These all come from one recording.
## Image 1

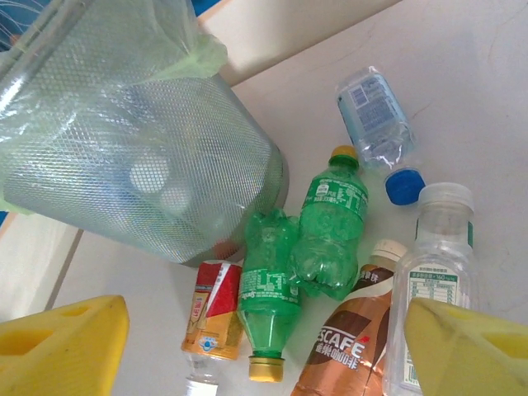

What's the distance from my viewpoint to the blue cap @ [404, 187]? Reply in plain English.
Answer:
The blue cap @ [404, 187] appears at a camera distance of 28.5 cm.
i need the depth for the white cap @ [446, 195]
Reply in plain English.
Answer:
The distance from the camera to the white cap @ [446, 195] is 25.2 cm.
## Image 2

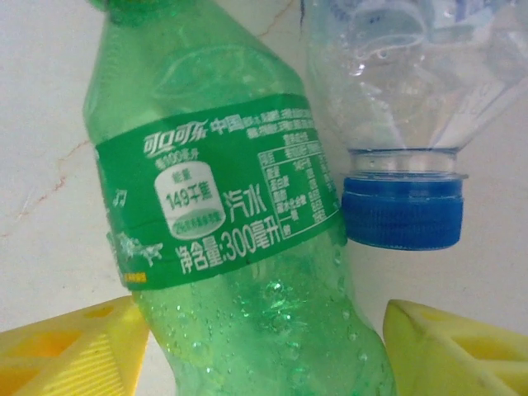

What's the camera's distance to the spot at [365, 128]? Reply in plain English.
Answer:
From the viewpoint of this photo, the spot at [365, 128] is 8.6 cm away.
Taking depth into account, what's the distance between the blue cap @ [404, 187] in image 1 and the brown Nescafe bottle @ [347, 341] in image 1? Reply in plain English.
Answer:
The 3D distance between the blue cap @ [404, 187] in image 1 and the brown Nescafe bottle @ [347, 341] in image 1 comes to 14.1 cm.
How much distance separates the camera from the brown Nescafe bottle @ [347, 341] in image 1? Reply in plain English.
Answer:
The camera sees the brown Nescafe bottle @ [347, 341] in image 1 at a depth of 23.0 cm.
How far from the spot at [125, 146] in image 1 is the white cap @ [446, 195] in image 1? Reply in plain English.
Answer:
Between the white cap @ [446, 195] in image 1 and the spot at [125, 146] in image 1, the distance is 25.3 cm.
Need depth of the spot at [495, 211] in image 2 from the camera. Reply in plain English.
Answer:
Measured from the camera, the spot at [495, 211] in image 2 is 12.0 cm away.
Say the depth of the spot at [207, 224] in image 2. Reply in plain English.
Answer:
From where the picture was taken, the spot at [207, 224] in image 2 is about 6.6 cm away.
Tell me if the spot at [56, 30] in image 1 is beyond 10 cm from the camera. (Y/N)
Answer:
Y
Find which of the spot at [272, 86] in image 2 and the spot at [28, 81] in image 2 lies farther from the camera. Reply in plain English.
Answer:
Between the spot at [272, 86] in image 2 and the spot at [28, 81] in image 2, the one lying at greater depth is the spot at [28, 81] in image 2.
